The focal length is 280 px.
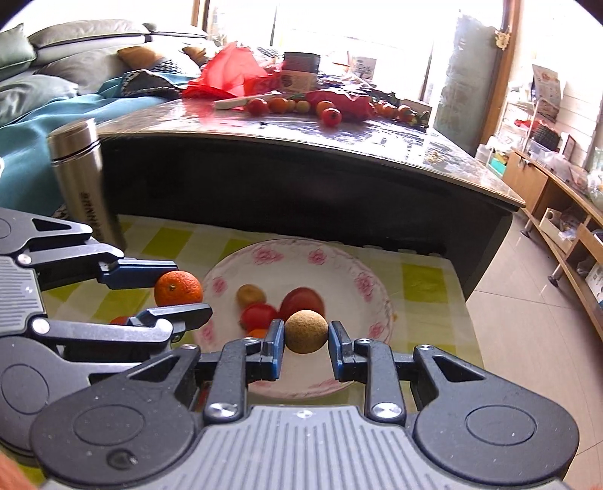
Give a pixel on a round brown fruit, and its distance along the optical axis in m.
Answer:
[305, 332], 0.132 m

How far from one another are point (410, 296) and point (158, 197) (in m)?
0.354

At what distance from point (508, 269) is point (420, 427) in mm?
1178

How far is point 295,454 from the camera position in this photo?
4.4 centimetres

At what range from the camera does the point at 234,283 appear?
28.1cm

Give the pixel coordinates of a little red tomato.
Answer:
(259,315)

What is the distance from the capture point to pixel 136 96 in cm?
53.8

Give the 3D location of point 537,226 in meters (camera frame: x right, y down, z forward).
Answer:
(1.143, -0.171, 1.015)

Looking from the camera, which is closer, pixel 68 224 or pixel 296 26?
pixel 68 224

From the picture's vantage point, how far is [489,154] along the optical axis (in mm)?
1694

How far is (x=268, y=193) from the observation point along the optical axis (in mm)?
327

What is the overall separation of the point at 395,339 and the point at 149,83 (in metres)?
0.800

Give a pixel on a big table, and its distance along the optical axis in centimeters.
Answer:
[302,189], 31.8 centimeters

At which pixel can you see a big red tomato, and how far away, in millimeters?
[302,298], 234 millimeters

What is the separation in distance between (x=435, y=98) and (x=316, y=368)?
2.705 meters

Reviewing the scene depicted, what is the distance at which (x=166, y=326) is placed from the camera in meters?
0.118

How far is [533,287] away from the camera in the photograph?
84.1cm

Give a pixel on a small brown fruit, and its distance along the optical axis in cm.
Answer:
[250,295], 25.4 cm

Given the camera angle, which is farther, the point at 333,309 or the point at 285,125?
the point at 285,125

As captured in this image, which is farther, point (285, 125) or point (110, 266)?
point (285, 125)

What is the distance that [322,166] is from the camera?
294 millimetres

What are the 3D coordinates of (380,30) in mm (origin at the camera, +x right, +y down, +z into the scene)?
(660, -1993, 1740)

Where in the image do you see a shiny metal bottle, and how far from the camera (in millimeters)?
(85, 181), 229 millimeters
